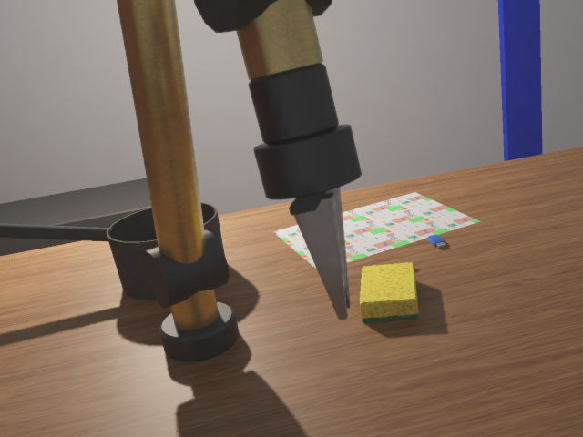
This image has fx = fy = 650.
- Range to the sponge at (x=388, y=293) in centimeters? Roughly is fine.
- about 82 centimeters
- In three-dimensional space, how far apart are the sponge at (x=388, y=293) and point (x=368, y=191) in centimeters? Roughly is fine.
- about 51 centimeters
- quick q: point (x=72, y=380) farther from cam than point (x=516, y=218)?
- no
- what is distance of point (x=158, y=368) to the camera
Report lengths in centimeters. Roughly is fine.
- about 80 centimeters
